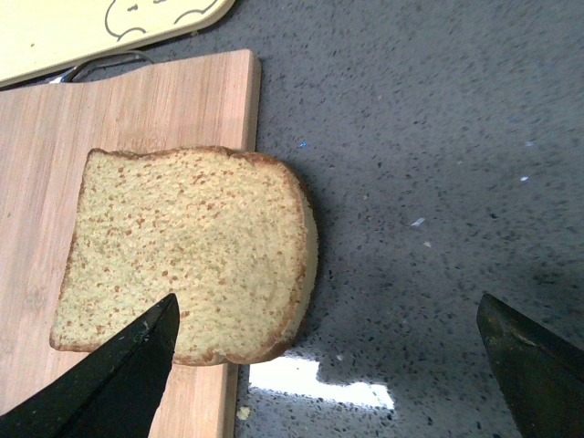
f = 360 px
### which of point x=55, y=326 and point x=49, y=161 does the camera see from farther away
point x=49, y=161

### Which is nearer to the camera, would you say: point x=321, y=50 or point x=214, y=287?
point x=214, y=287

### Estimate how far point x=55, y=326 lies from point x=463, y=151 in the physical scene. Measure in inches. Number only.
9

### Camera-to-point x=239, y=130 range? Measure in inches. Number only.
8

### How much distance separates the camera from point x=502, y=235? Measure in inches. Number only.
6

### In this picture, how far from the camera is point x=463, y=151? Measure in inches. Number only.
7

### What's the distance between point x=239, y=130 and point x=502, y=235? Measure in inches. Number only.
6

